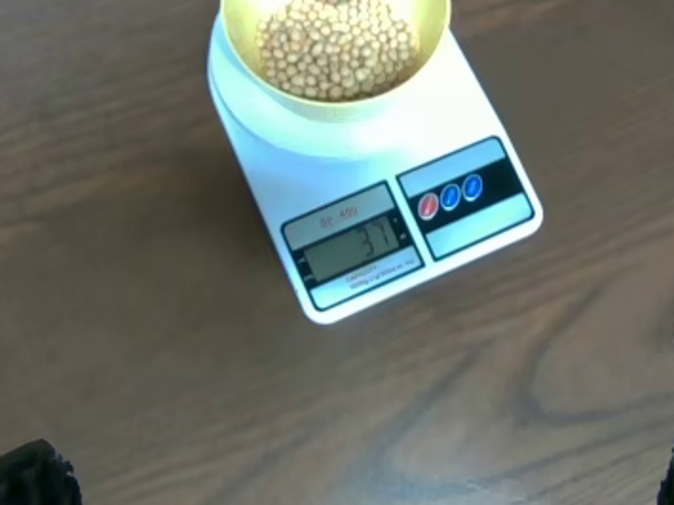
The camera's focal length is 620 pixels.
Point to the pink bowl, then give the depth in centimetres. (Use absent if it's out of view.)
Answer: absent
The spot at pixel [422, 126] and the scale at [378, 213]: distance? (Use absent if it's out of view.)
Answer: The distance is about 6.0 centimeters.
